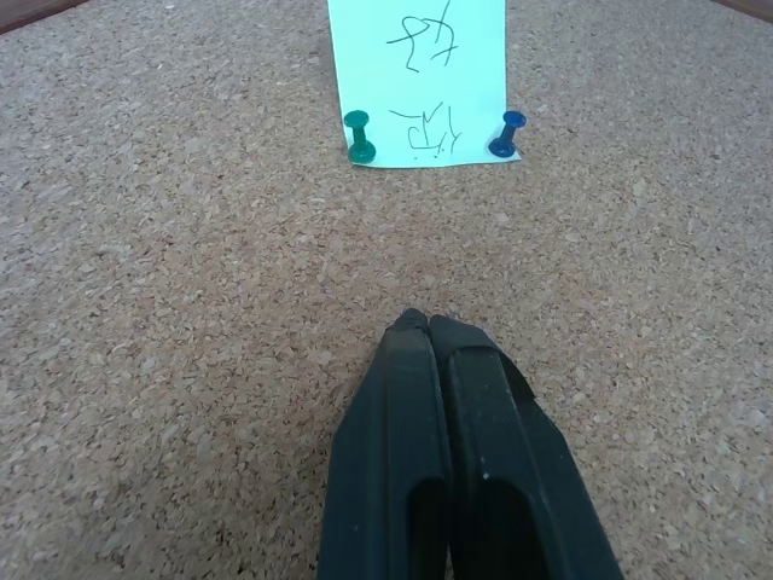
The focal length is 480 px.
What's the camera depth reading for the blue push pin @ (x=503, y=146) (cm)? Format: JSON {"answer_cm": 14.2}
